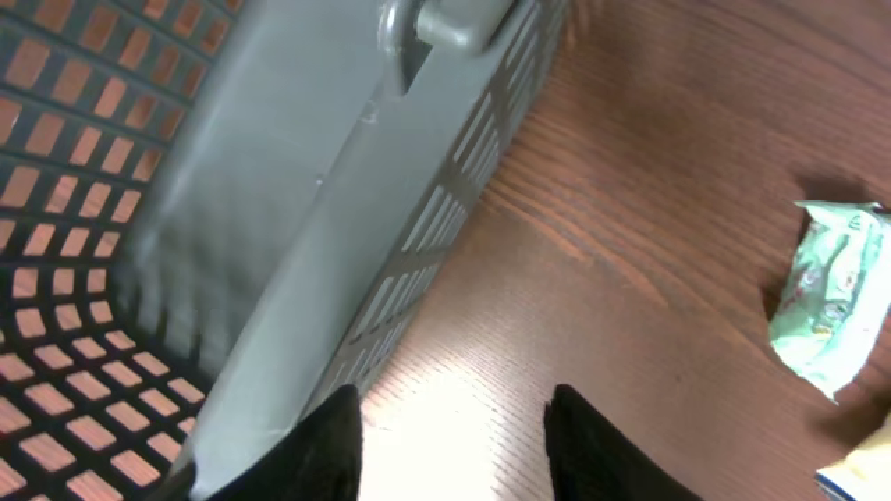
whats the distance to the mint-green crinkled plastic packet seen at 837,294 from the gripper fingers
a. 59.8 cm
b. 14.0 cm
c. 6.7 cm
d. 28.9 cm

d

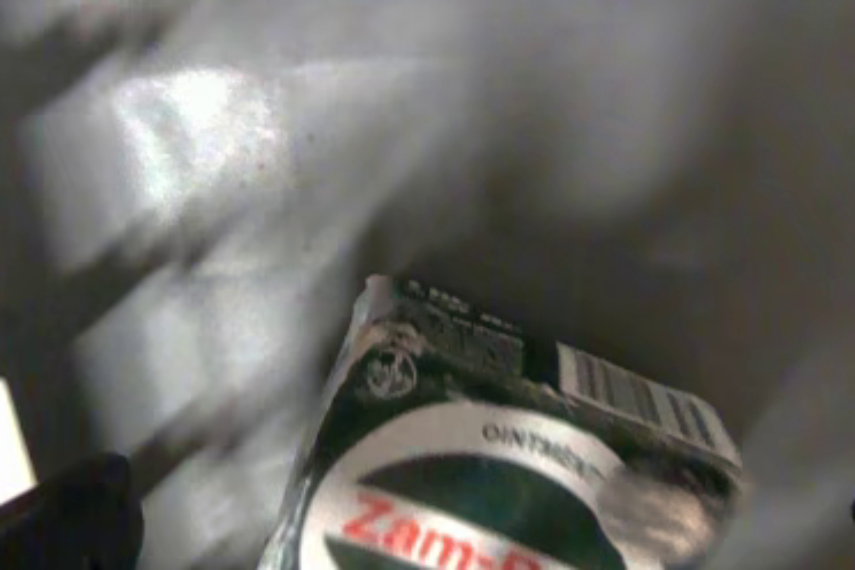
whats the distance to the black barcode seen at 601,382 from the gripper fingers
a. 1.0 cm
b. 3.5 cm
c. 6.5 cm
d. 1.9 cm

b

